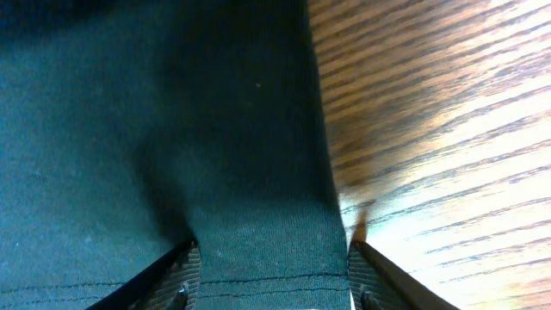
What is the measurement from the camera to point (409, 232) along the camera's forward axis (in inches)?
3.56

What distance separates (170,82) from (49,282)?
0.095 metres

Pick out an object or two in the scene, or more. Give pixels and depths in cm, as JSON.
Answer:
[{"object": "stitched hem", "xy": [267, 287], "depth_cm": 9.4}]

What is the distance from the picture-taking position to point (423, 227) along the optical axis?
8.9cm

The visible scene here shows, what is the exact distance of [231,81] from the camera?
6.7cm

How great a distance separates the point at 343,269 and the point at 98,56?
9.3cm

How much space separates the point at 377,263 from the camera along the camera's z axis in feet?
0.244

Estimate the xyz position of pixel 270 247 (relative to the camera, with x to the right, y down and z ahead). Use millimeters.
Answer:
(-1, 30, 88)

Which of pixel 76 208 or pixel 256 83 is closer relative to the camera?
pixel 256 83

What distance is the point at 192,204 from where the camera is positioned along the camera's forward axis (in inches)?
3.30

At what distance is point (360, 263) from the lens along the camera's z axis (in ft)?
0.275

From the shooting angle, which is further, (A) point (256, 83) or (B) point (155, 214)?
(B) point (155, 214)

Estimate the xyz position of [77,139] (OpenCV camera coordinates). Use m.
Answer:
(-0.055, -0.004, 0.078)

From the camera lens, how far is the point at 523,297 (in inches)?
4.08

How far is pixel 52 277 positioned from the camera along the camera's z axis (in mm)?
102

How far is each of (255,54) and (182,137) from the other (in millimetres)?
29

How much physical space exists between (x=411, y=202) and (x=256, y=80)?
59 mm
